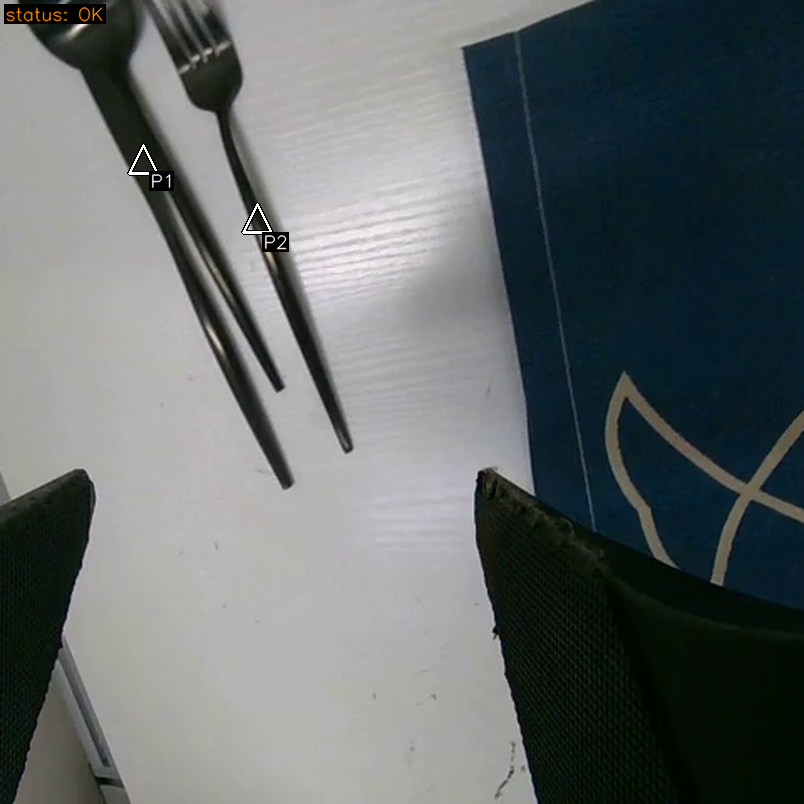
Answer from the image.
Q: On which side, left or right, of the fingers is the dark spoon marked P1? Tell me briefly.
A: Easy: left.
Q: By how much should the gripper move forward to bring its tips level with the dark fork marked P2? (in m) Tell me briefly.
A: Looks like 0.155 m.
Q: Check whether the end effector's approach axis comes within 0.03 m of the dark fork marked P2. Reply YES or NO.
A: NO
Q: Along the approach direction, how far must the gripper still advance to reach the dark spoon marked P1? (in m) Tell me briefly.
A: 0.185 m ahead.
